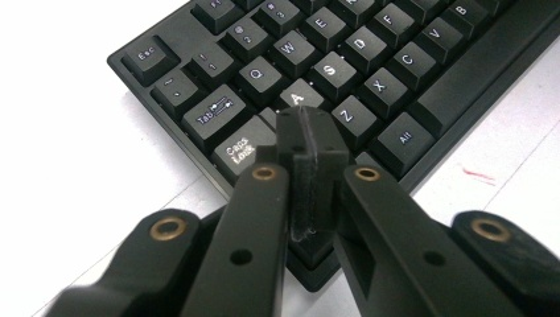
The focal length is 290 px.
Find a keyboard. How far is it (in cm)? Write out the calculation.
Pixel: (404, 65)
Edge pixels: (138, 99), (498, 99)
Apparent size = 498 - 138 = 360 px
Physical size ≈ 15.0 cm
Depth = focal length × physical size / apparent size = 290 × 15.0 / 360 = 12.1 cm
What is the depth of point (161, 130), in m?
0.13
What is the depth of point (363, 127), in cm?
10.9
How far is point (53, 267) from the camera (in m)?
0.11
